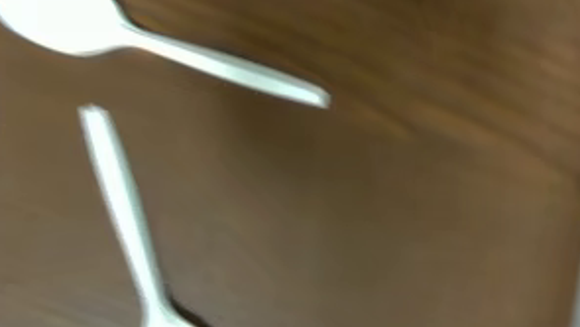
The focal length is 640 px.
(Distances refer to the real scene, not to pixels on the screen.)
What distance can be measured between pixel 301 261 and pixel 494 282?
3.79 inches

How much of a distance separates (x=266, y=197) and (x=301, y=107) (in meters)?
0.049

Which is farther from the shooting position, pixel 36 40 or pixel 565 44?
pixel 565 44

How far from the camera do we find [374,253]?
31.5 cm

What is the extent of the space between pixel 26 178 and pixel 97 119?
0.143 ft

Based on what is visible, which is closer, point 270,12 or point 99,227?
point 99,227

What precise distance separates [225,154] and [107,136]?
5.8cm

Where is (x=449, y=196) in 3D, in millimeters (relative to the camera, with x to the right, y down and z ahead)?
(80, 16, 322)

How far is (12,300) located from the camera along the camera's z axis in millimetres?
300

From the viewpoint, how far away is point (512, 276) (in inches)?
12.56

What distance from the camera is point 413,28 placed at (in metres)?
0.333

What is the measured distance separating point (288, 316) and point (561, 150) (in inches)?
6.44

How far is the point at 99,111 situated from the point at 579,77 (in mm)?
249

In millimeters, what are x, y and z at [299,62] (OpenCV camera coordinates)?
(5, -52, 325)

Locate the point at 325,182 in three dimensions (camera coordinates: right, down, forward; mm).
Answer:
(18, 9, 318)

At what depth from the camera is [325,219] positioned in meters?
0.316

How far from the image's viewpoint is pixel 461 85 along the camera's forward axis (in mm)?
330

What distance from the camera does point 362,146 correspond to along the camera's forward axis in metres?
0.322

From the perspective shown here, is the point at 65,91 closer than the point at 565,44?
Yes

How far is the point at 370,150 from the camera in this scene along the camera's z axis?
0.322 m

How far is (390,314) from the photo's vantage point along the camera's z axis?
1.023 ft
